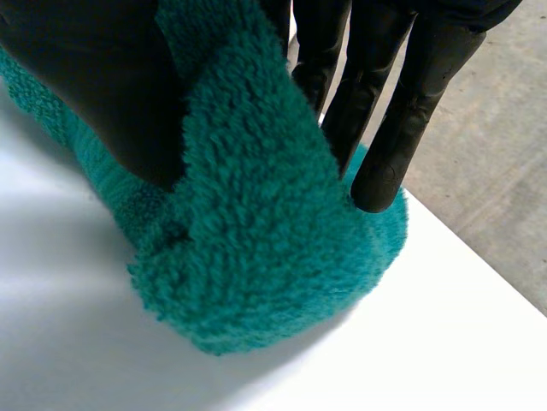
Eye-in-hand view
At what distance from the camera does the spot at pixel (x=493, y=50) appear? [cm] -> around 53.6cm
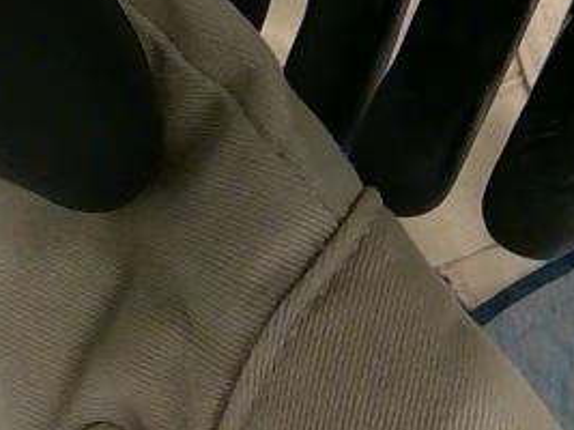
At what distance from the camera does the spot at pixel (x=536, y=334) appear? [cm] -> around 22.3cm
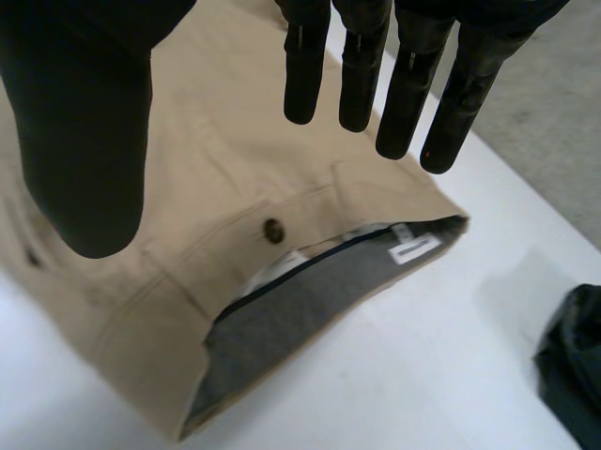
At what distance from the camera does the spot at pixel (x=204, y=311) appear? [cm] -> around 21.8cm
